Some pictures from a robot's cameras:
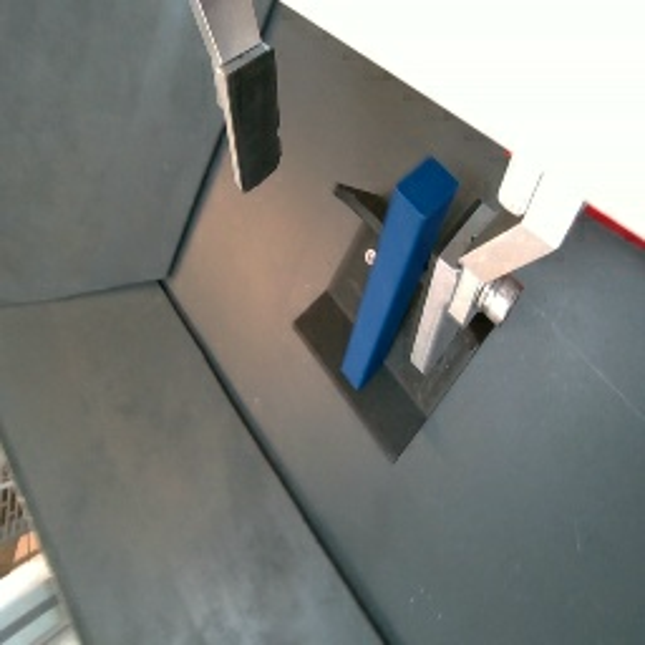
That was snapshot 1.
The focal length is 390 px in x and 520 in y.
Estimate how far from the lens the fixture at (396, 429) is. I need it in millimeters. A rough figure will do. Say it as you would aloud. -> Three hundred nine millimetres
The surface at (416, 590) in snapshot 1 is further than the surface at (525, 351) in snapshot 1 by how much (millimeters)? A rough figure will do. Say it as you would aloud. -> Sixty-one millimetres
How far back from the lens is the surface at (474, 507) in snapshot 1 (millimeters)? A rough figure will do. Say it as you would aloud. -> Three hundred nine millimetres
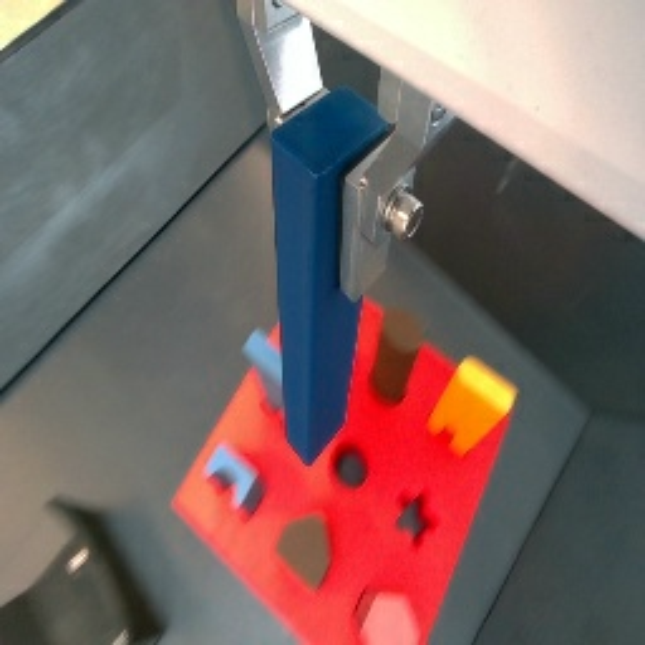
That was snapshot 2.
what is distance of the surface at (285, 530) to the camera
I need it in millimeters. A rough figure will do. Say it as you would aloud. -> Three hundred one millimetres
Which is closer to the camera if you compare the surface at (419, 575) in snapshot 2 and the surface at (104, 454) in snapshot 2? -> The surface at (419, 575) in snapshot 2
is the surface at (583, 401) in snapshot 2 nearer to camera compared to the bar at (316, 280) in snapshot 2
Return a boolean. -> False
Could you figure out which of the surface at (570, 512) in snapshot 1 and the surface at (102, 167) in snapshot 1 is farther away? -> The surface at (102, 167) in snapshot 1
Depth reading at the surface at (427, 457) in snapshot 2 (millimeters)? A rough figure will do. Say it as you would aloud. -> Three hundred sixty-two millimetres
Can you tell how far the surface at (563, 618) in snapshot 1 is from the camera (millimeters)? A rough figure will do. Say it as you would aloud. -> Two hundred eighty-three millimetres
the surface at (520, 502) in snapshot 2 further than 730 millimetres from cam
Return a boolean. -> False
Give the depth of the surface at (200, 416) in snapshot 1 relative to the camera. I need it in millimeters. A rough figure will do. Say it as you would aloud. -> Four hundred twenty millimetres
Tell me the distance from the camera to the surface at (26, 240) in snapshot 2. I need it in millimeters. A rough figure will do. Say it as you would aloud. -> Four hundred forty-nine millimetres
